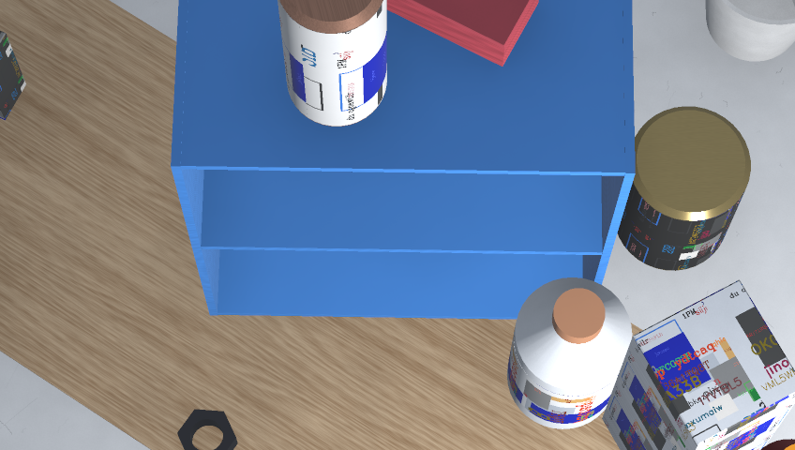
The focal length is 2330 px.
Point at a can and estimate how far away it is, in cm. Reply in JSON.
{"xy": [683, 187], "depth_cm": 140.4}
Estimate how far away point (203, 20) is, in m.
1.25
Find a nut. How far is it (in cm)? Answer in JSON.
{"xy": [203, 420], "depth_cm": 145.4}
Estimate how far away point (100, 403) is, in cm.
147.3
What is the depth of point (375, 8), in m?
1.11
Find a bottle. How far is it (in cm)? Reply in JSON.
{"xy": [567, 352], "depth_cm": 135.9}
